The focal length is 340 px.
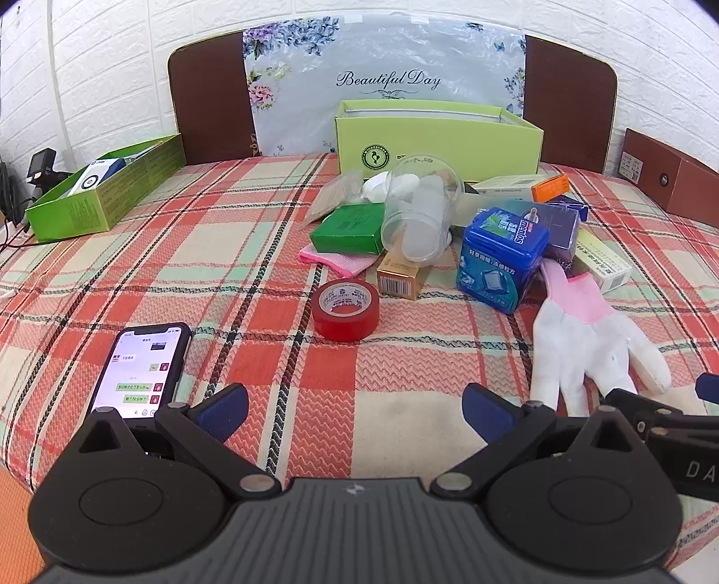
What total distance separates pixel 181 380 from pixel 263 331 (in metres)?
0.067

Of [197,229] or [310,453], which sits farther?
[197,229]

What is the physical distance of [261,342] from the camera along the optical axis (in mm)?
222

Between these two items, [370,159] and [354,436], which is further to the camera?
[370,159]

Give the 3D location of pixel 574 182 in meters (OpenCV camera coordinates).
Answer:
(0.360, -0.199, 0.438)

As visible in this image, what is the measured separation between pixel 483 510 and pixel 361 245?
0.234 metres

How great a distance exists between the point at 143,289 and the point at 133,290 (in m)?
0.013

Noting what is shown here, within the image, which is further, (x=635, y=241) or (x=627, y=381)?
(x=635, y=241)

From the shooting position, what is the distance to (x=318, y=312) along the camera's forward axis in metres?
0.219

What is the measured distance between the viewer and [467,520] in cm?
4.8

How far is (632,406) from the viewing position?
8.4cm

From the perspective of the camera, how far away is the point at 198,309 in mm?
249

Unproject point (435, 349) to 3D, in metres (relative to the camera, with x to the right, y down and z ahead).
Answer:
(0.050, 0.029, 0.208)

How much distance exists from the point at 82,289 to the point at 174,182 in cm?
29.7

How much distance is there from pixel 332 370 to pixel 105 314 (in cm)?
22.8

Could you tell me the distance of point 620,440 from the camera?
0.210 feet

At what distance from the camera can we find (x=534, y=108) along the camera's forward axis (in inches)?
18.16

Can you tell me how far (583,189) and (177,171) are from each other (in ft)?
2.398

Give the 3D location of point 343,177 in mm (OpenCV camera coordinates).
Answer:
(-15, -148, 371)

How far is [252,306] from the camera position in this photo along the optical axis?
0.250 metres

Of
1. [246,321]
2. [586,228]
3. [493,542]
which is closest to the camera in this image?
[493,542]

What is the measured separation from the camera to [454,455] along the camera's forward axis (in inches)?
6.11

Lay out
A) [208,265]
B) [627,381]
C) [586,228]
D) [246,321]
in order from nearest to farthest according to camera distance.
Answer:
[627,381]
[246,321]
[208,265]
[586,228]
